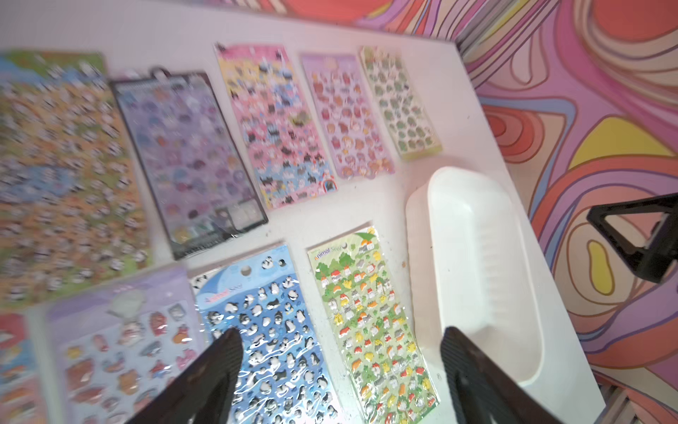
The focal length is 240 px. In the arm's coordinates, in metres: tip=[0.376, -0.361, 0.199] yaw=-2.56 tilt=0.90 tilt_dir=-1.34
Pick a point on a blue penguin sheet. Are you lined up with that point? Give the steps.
Blue penguin sheet: pixel (272, 330)
Where the gripper would land if it went straight down: (271, 319)
Offset right in the picture ≈ 0.001 m
Offset up in the picture ≈ -0.009 m
Picture right, in the arm's axes = (cos(yaw), sin(yaw)) = (cos(-2.56), sin(-2.56)) = (-0.836, -0.549)
Picture up, in the arm's axes = (-sin(yaw), cos(yaw)) = (0.549, -0.836)
Move = offset right × picture right + offset up × picture up = 0.001 × (-0.836, -0.549) + (-0.009) × (0.549, -0.836) = (-0.006, 0.007) m
New position = tip + move = (0.376, -0.361) + (-0.006, 0.007) = (0.370, -0.354) m
Distance to move = √((-0.006)² + 0.007²) = 0.009 m
Lined up (within 0.02 m)? 0.009 < 0.02, so yes
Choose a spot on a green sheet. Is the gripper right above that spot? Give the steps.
Green sheet: pixel (371, 316)
Where the gripper would land if it went straight down: (271, 319)
Offset right in the picture ≈ 0.117 m
Offset up in the picture ≈ 0.002 m
Picture right, in the arm's axes = (cos(yaw), sin(yaw)) = (cos(-2.56), sin(-2.56)) = (-0.836, -0.549)
Picture up, in the arm's axes = (-sin(yaw), cos(yaw)) = (0.549, -0.836)
Move = offset right × picture right + offset up × picture up = 0.117 × (-0.836, -0.549) + 0.002 × (0.549, -0.836) = (-0.097, -0.066) m
New position = tip + move = (0.376, -0.361) + (-0.097, -0.066) = (0.279, -0.427) m
Distance to move = √((-0.097)² + (-0.066)²) = 0.117 m
Lined up (within 0.02 m)? 0.117 ≥ 0.02, so no
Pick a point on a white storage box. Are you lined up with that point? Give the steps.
White storage box: pixel (476, 264)
Where the gripper would land if it went straight down: (271, 319)
Offset right in the picture ≈ 0.310 m
Offset up in the picture ≈ 0.070 m
Picture right, in the arm's axes = (cos(yaw), sin(yaw)) = (cos(-2.56), sin(-2.56)) = (-0.836, -0.549)
Picture up, in the arm's axes = (-sin(yaw), cos(yaw)) = (0.549, -0.836)
Move = offset right × picture right + offset up × picture up = 0.310 × (-0.836, -0.549) + 0.070 × (0.549, -0.836) = (-0.221, -0.229) m
New position = tip + move = (0.376, -0.361) + (-0.221, -0.229) = (0.155, -0.590) m
Distance to move = √((-0.221)² + (-0.229)²) = 0.318 m
Lined up (within 0.02 m)? 0.318 ≥ 0.02, so no
